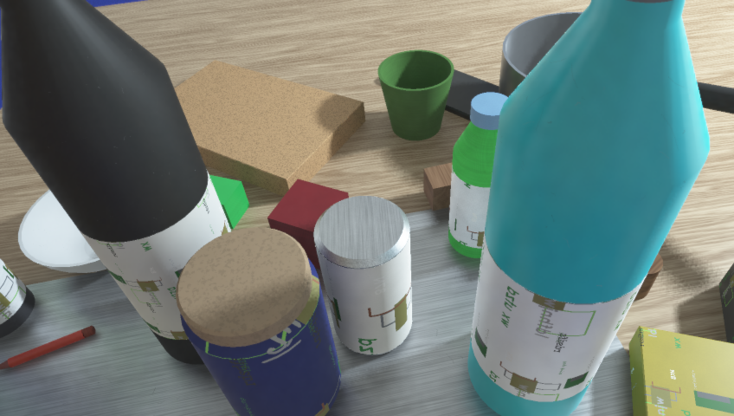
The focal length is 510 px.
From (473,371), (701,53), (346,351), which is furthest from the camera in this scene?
(701,53)

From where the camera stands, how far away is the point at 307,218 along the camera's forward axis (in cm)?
45.2

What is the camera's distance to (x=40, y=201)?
51.0 centimetres

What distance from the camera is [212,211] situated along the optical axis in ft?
1.140

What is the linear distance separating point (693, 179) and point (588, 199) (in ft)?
0.149

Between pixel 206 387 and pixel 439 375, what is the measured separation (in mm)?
184

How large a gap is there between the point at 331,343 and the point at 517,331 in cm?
12.9

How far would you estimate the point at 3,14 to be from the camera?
0.791 feet

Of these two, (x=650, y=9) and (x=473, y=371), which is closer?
(x=650, y=9)

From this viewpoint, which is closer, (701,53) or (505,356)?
(505,356)

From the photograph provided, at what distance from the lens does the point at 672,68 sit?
0.188 meters

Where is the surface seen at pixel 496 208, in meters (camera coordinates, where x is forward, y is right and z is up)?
(0.258, 0.065, 0.000)

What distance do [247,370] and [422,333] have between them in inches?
6.81

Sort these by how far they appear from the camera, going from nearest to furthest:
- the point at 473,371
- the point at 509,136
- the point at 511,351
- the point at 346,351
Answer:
the point at 509,136
the point at 511,351
the point at 473,371
the point at 346,351

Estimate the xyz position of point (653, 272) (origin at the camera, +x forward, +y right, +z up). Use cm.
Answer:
(40.9, 22.8, -5.1)

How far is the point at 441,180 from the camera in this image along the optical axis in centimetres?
50.6

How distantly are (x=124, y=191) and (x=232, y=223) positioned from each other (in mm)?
240

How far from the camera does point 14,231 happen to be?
1.807ft

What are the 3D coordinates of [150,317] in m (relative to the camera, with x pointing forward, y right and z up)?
(0.376, -0.159, -0.080)

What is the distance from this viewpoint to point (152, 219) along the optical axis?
306 mm

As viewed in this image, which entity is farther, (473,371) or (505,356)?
(473,371)

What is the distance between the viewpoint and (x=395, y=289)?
359mm

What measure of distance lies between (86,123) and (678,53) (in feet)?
0.859
